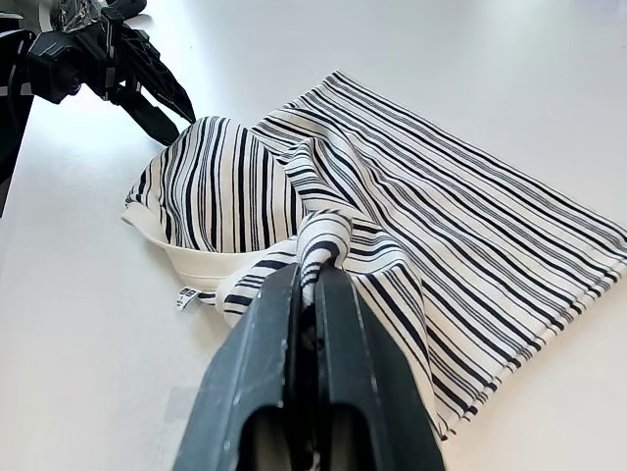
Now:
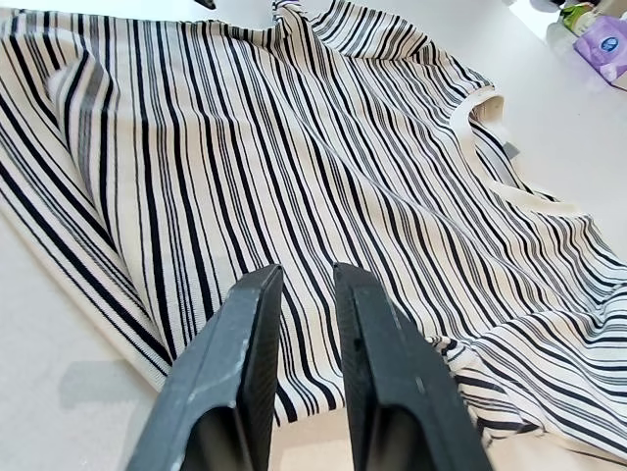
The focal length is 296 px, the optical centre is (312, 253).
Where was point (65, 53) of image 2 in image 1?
moved
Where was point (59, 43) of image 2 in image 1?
moved
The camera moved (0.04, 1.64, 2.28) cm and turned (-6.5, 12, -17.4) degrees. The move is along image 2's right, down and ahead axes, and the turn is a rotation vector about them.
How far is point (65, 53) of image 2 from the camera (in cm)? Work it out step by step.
Same point in image 1: it moved, so can't triangulate
Depth ≈ 17.4 cm
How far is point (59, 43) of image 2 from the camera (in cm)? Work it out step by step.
Same point in image 1: it moved, so can't triangulate
Depth ≈ 17.4 cm
